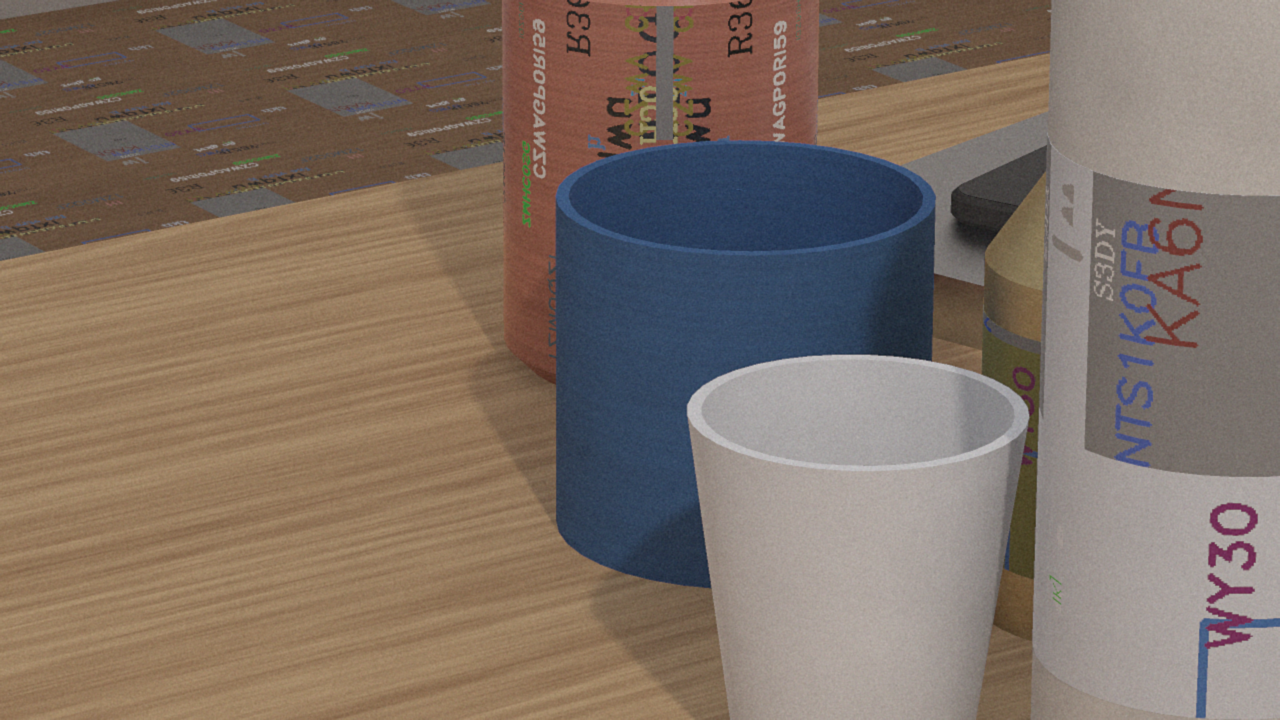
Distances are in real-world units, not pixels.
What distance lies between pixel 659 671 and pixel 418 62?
2.939 meters

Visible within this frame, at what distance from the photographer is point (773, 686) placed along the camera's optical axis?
114.8 cm

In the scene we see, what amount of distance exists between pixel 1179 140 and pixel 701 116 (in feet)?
1.032

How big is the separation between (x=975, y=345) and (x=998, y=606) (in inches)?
7.62

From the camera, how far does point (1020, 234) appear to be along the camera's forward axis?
1221 mm

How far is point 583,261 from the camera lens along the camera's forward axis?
1.262 meters

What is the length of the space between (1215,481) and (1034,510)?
15.3 cm

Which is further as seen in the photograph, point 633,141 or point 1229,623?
point 633,141

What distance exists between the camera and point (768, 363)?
1180 millimetres

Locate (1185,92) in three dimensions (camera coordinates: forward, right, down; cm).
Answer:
(105.3, 10.5, -5.2)

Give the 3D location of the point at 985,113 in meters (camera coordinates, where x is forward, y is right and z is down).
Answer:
(1.629, 0.103, -0.074)

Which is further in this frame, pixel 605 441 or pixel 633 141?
pixel 633 141

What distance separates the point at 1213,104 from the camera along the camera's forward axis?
105.2 centimetres

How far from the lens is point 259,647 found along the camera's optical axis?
1.233 meters

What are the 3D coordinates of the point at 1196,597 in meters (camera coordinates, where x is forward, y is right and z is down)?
(1.086, 0.111, 0.047)

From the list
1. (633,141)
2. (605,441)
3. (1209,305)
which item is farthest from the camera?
(633,141)

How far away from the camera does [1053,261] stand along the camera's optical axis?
109.2 centimetres

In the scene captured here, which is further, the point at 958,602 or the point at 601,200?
the point at 601,200

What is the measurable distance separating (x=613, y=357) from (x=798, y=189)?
3.39 inches

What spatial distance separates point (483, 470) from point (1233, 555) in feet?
0.993

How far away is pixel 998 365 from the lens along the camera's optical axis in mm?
1227

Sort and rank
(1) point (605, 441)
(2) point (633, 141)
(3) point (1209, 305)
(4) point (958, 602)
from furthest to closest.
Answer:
(2) point (633, 141) > (1) point (605, 441) > (4) point (958, 602) > (3) point (1209, 305)

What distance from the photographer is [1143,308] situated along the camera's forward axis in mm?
1071
